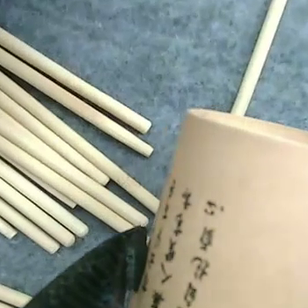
Input: What is the distance between the camera and the brown printed paper cup at (274,189)?
Output: roughly 0.082 meters
Input: Estimate how far the brown printed paper cup at (274,189) lies from the spot at pixel (135,254) in the physical scene.
Output: roughly 0.047 meters
Input: Distance between the spot at pixel (245,19) and the spot at pixel (198,223) please
Output: roughly 0.101 meters
Input: Depth ordering question: the spot at pixel (245,19) in front of the spot at pixel (135,254) relative to the camera? Return a boolean.
Output: false
Input: Range to the spot at pixel (164,274)?
Output: roughly 0.098 meters
Input: please estimate depth for the spot at pixel (255,177)
Output: roughly 0.084 meters
